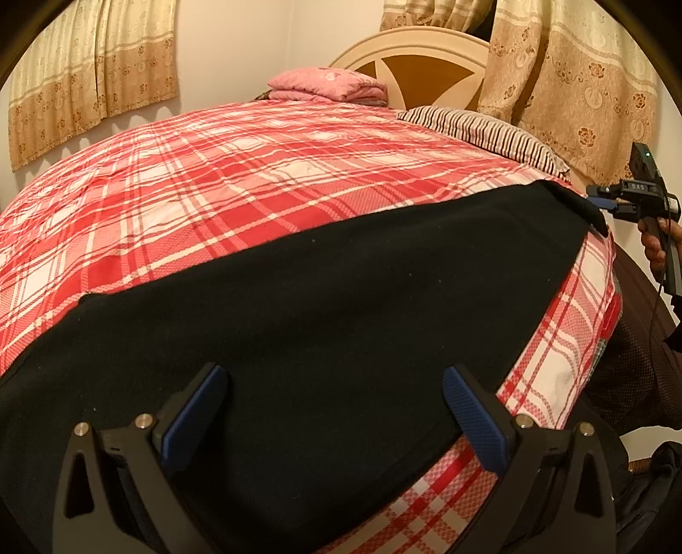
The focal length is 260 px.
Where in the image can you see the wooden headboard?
(418, 68)

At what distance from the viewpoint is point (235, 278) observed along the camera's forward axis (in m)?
0.133

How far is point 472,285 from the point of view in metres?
0.155

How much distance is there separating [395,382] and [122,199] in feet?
1.092

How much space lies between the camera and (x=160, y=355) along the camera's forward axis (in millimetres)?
100

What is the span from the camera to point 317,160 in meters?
0.309

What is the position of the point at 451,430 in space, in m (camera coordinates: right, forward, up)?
(0.053, 0.097, -0.062)

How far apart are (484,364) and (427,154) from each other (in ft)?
1.396

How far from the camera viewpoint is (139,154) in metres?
0.364

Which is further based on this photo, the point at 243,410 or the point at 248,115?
the point at 248,115

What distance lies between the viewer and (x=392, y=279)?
147mm

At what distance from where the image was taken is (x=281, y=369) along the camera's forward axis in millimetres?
109

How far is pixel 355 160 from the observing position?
0.324 meters

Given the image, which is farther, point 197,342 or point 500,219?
point 500,219

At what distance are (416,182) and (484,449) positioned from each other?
0.287m

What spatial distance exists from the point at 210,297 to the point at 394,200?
18.6cm

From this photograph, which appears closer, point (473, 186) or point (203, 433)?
point (203, 433)

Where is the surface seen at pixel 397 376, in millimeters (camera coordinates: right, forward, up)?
(29, 112, -39)
